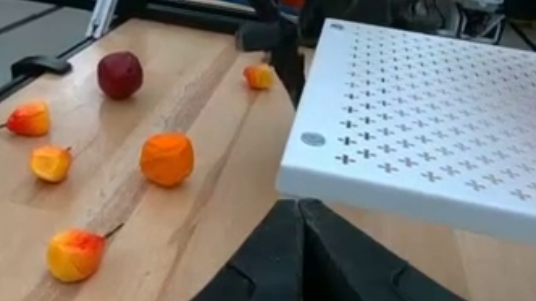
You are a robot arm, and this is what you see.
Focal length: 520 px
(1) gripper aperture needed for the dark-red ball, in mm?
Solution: 45 mm
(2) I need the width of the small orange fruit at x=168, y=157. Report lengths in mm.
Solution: 40 mm
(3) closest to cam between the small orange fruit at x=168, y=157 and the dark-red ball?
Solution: the small orange fruit
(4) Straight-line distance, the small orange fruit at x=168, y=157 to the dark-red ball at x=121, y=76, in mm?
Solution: 166 mm
